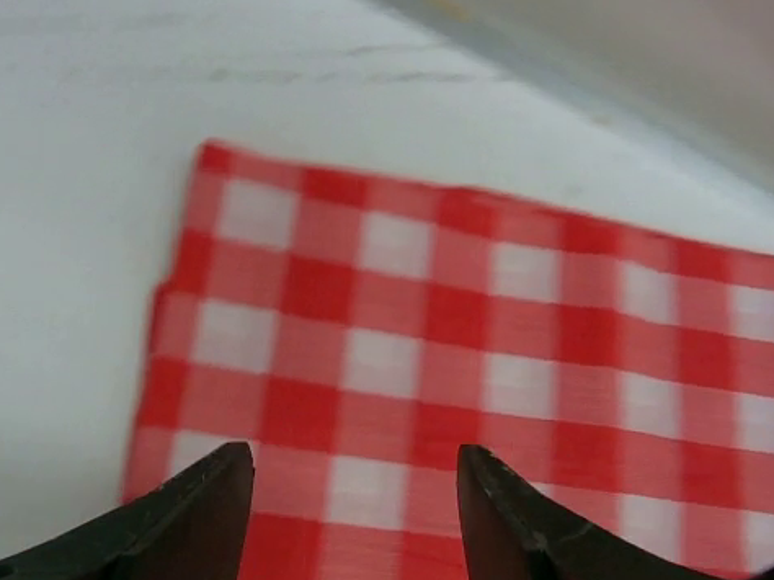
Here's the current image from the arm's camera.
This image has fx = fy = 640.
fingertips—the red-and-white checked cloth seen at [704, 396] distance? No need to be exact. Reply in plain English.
From the fingertips, the distance to the red-and-white checked cloth seen at [704, 396] comes to 215 mm.

